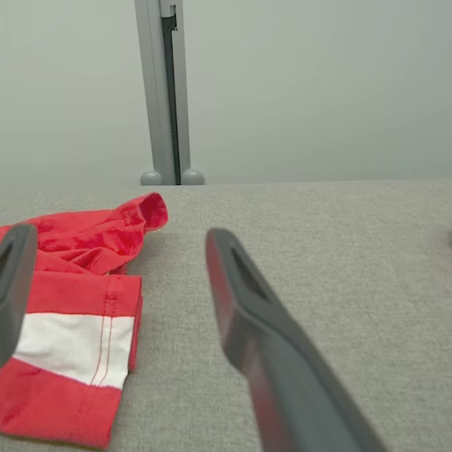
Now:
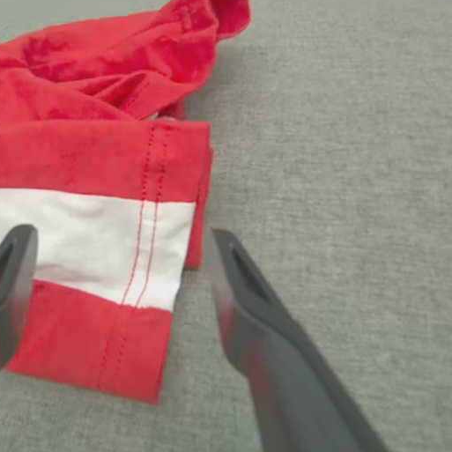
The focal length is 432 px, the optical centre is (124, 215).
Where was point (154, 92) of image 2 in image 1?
[106, 260]
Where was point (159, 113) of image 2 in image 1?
[110, 272]
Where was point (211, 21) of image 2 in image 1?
[141, 220]
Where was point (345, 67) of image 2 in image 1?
hidden
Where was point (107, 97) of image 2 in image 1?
[77, 262]
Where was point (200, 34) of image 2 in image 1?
[135, 227]
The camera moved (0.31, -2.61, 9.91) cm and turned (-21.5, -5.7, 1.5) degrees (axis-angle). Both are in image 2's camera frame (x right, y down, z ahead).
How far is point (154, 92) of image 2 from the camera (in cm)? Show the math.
In image 1: (106, 260)
Lens distortion: small
With the camera's turn undone = (106, 260) rotated by (21.5, 5.7, -1.5) degrees = (149, 95)
Disparity in x = 149 - 154 = -5 px, too small to triangulate
Estimated depth: about 17.1 cm
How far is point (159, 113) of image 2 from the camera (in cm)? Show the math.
In image 1: (110, 272)
Lens distortion: small
With the camera's turn undone = (110, 272) rotated by (21.5, 5.7, -1.5) degrees = (153, 107)
Disparity in x = 153 - 159 = -6 px, too small to triangulate
Estimated depth: about 17.3 cm
